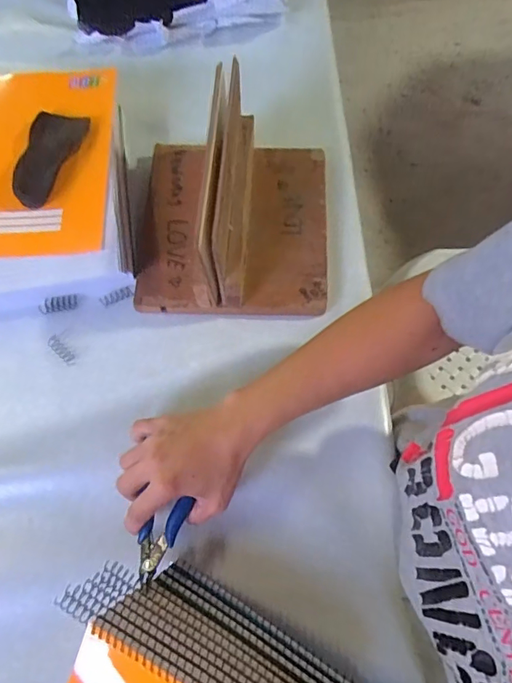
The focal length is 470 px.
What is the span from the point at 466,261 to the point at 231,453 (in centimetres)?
21.5

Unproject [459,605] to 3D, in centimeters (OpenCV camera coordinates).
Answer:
(10.6, 13.9, 24.1)

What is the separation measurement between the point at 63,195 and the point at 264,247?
0.215m

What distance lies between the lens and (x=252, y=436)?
0.371 metres

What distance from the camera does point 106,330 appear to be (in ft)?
1.591

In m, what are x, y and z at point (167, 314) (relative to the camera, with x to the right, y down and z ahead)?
(-0.095, -0.028, 0.490)

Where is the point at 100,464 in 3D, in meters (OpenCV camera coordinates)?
(-0.150, 0.119, 0.431)

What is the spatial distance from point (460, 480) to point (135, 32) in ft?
2.149

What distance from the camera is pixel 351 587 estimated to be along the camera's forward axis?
1.298 ft

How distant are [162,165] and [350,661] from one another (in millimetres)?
533

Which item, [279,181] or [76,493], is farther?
[279,181]

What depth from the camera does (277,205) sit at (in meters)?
0.526

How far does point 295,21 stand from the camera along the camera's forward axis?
645 millimetres

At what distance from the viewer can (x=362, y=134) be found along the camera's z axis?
1575mm

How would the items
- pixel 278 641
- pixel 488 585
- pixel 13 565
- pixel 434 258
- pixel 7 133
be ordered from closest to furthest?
pixel 488 585
pixel 278 641
pixel 13 565
pixel 7 133
pixel 434 258

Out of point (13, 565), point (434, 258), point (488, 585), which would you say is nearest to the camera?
point (488, 585)

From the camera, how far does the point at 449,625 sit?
251mm

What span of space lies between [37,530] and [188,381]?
0.651 ft

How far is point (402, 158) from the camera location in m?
1.581

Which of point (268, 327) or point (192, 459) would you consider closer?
point (192, 459)

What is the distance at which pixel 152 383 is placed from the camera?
1.524 feet

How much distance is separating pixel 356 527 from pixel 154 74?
23.45 inches
